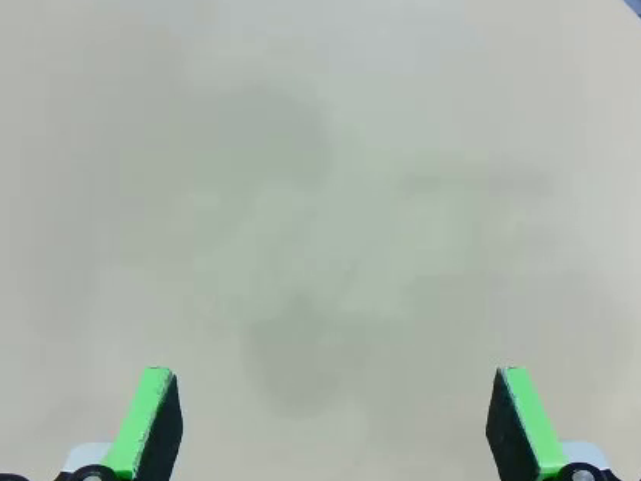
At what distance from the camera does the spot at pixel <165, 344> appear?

0.251 m

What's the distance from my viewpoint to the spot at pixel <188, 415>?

0.249 m

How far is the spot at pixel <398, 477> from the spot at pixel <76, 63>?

0.266 m

